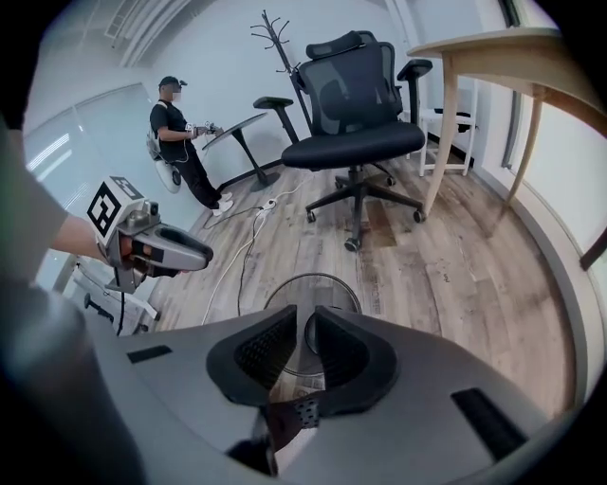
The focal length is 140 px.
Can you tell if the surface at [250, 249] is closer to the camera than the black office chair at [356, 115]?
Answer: no
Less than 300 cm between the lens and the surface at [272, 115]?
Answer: yes
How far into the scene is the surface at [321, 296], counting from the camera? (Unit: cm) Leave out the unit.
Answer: 57.5
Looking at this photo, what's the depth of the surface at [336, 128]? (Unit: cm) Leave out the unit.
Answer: 69.5
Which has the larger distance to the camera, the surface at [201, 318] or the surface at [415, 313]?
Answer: surface at [201, 318]
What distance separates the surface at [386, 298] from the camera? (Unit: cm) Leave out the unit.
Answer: 47.3
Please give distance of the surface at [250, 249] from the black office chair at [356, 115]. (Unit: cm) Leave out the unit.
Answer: 104.2
